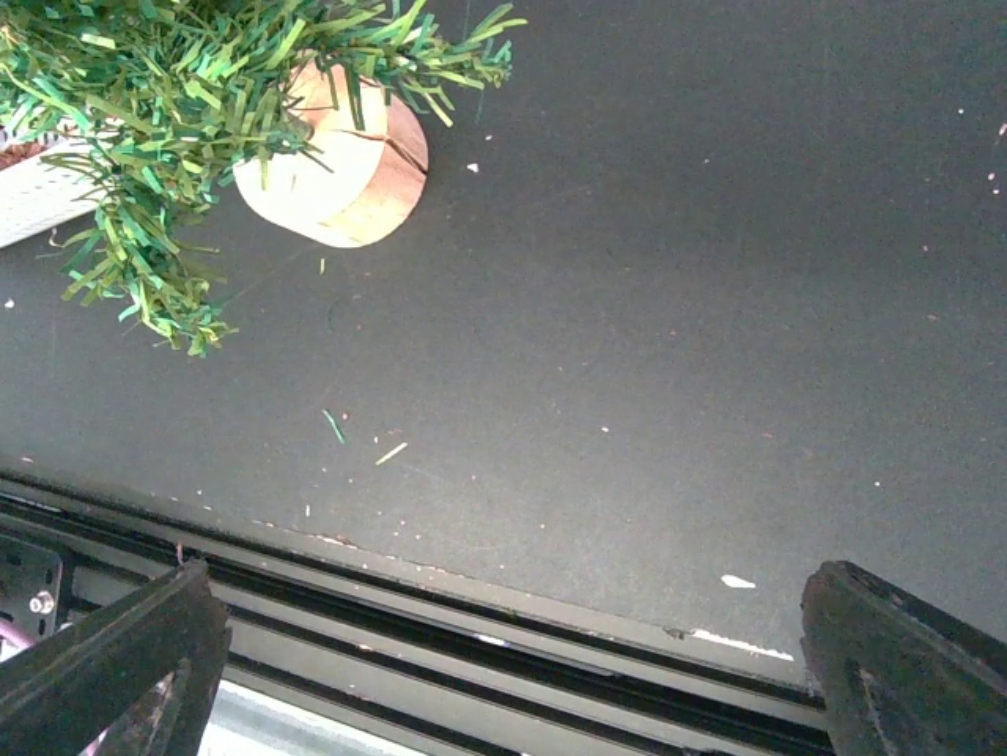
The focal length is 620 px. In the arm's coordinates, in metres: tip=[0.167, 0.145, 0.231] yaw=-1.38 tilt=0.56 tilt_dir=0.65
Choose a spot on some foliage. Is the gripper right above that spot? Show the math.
Foliage: at (99, 71)
Where the gripper would land: (634, 465)
Gap right in the image ≈ -0.124 m
Gap up in the image ≈ 0.121 m
Image right, in the arm's axes = (cos(yaw), sin(yaw)) = (cos(-1.38), sin(-1.38)) = (0.190, -0.982)
Image up, in the arm's axes = (-sin(yaw), cos(yaw)) = (0.982, 0.190)
Move = gap right * image right + gap up * image up = -0.124 * (0.190, -0.982) + 0.121 * (0.982, 0.190) = (0.095, 0.145) m
Goal = tip + move = (0.167, 0.145) + (0.095, 0.145) = (0.262, 0.290) m
Length of the move = sqrt(0.095^2 + 0.145^2) = 0.173 m
Lined up (within 0.02 m)? 0.173 >= 0.02, so no
